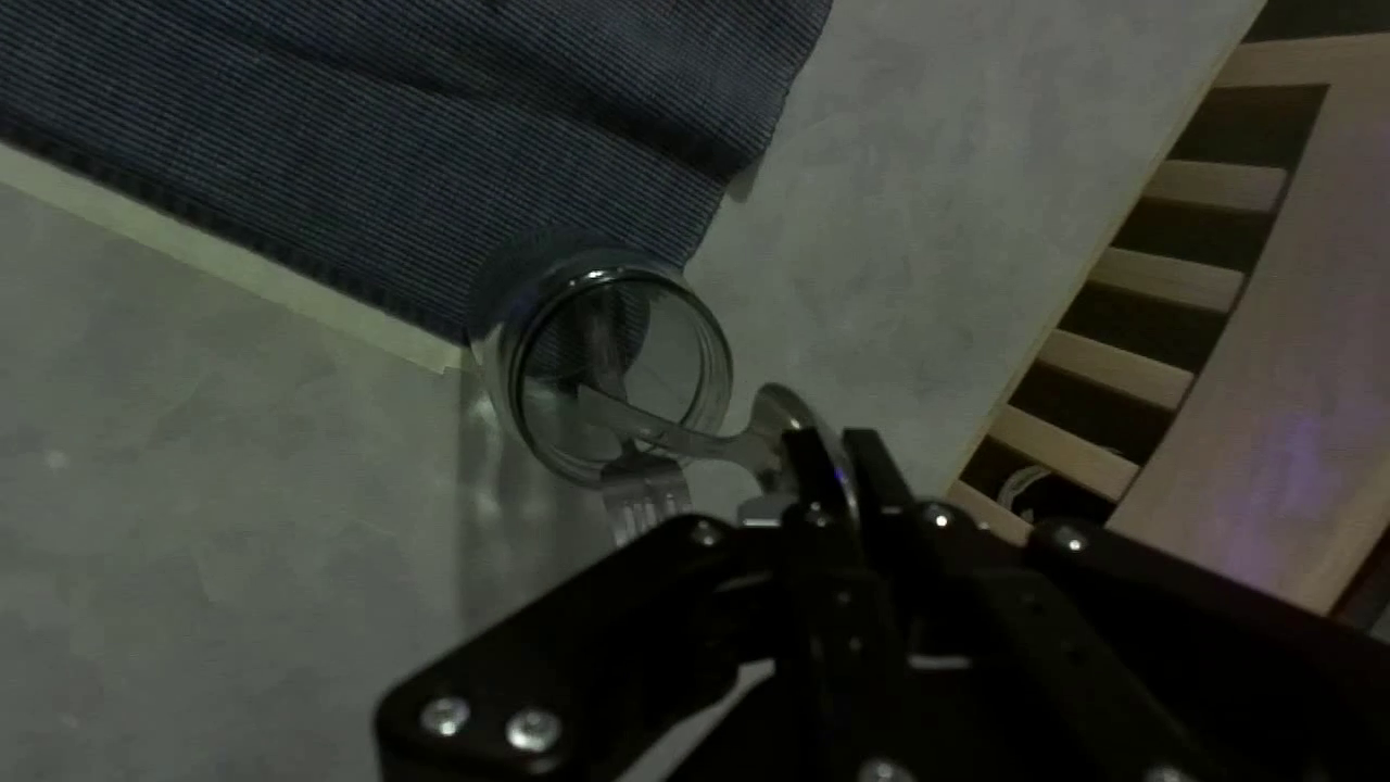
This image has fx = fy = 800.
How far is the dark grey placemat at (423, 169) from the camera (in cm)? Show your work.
Real size: about 25.8 cm
Edges: (76, 169), (741, 169)
Apparent size = 741 - 76 = 665 px
Distance from the camera = focal length * real size / apparent size = 800 * 25.8 / 665 = 31.0 cm
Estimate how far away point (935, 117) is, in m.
0.396
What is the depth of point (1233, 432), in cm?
42.8
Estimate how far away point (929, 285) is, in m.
0.422
